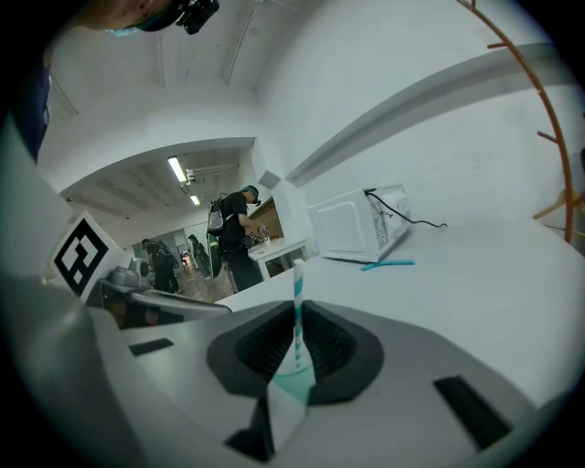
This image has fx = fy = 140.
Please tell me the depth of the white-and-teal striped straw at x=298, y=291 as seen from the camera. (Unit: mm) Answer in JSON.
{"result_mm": 98}
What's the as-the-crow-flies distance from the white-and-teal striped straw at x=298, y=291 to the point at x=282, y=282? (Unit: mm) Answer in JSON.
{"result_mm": 444}
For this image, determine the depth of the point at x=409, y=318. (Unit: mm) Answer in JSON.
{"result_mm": 181}
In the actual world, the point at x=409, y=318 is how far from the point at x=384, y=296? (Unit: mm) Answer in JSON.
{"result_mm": 85}
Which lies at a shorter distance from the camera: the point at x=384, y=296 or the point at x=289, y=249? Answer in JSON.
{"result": "point at x=384, y=296"}
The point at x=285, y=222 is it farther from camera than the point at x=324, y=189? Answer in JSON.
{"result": true}
